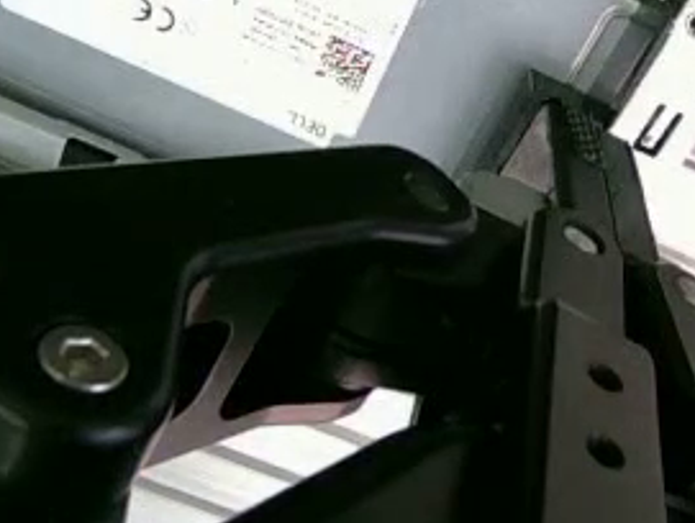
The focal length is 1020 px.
### what depth is the spot at x=562, y=126 at
15.2cm

### Who is nearer to the camera, the spot at x=255, y=91 or the spot at x=293, y=229?
The spot at x=293, y=229

### How far apart, point to point, are the spot at x=293, y=229 and the spot at x=144, y=431?
3.2cm

### What distance is the spot at x=165, y=365 from the camera at?
8.0cm

### I need the actual distance from the spot at x=562, y=126 to the spot at x=108, y=226, not the on-screen one.
8.3cm

